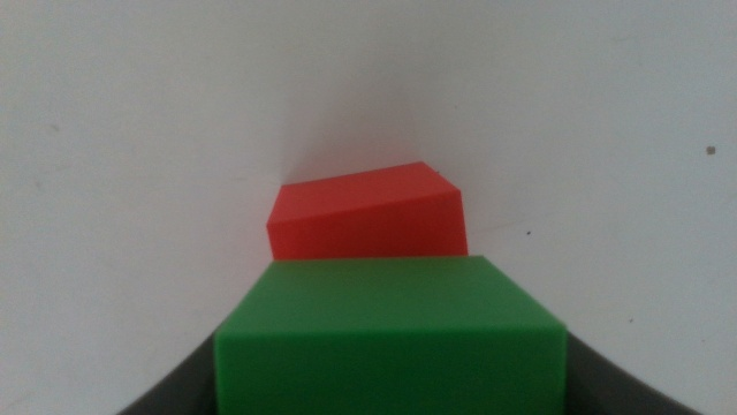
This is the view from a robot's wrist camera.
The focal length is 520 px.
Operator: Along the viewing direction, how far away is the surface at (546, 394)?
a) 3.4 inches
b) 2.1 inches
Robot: a) 3.4 inches
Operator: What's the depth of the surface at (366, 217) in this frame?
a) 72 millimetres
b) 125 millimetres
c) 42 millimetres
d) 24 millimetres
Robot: b) 125 millimetres
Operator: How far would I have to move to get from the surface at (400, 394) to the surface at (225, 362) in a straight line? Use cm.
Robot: 2.7 centimetres
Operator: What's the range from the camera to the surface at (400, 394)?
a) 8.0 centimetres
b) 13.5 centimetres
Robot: a) 8.0 centimetres
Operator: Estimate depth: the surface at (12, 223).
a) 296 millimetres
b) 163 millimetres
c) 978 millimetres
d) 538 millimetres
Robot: b) 163 millimetres
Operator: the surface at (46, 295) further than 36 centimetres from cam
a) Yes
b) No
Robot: b) No
